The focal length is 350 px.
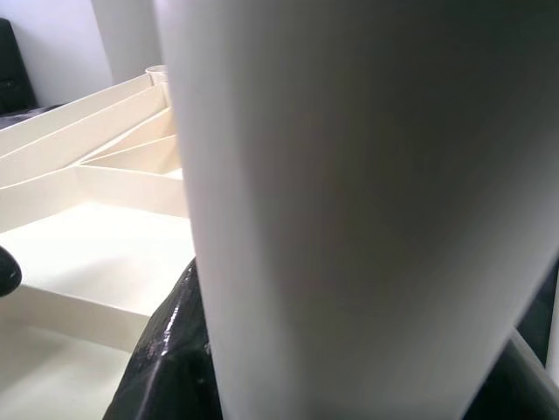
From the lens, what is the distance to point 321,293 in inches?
1.92

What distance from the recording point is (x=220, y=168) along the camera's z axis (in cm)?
4.4

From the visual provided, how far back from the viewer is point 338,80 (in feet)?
0.12

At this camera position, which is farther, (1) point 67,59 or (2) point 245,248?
(1) point 67,59

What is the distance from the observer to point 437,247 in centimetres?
4.5

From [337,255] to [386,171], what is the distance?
1.3cm

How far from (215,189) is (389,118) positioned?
0.02 meters

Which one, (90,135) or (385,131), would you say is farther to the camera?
(90,135)

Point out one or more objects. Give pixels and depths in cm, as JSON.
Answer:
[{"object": "close leg", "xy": [350, 201], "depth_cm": 4.2}]

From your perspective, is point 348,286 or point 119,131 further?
point 119,131

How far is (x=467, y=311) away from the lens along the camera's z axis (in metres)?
0.05

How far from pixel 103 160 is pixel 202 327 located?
0.865 feet

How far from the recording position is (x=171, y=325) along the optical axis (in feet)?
0.20

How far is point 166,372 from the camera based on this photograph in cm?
5.7

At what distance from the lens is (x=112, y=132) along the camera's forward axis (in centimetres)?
36.5

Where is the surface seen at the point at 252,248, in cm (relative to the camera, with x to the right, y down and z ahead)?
(-0.3, 0.6, 4.7)

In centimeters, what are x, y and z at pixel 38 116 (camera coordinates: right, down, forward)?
(-25.8, -9.3, 38.1)
